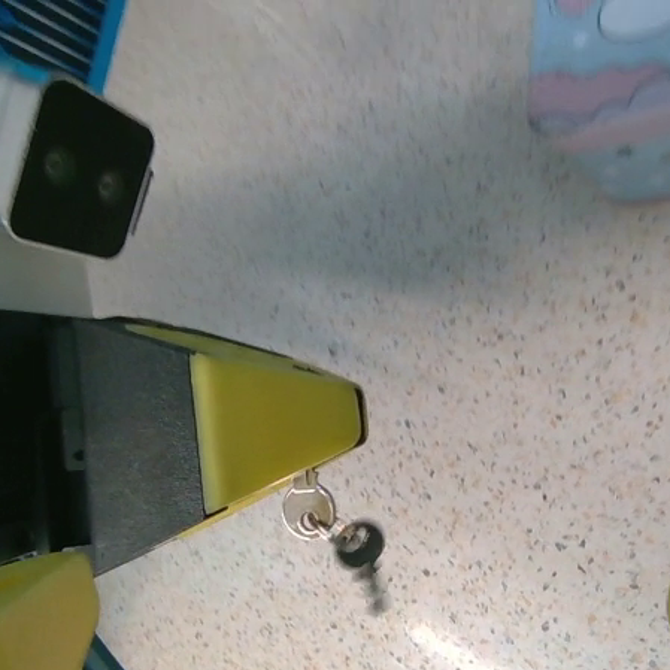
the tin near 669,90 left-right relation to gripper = right
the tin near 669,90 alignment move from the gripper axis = 8.6 cm to the right, 6.9 cm up
